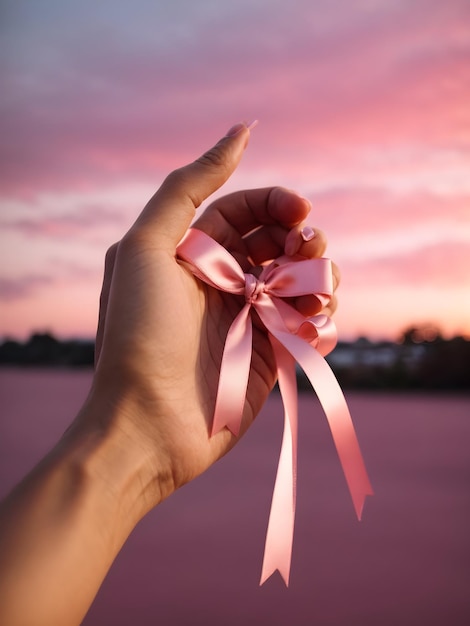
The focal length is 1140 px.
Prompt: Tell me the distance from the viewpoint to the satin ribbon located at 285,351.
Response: About 0.545 m

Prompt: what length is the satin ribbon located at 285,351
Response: About 0.165 m

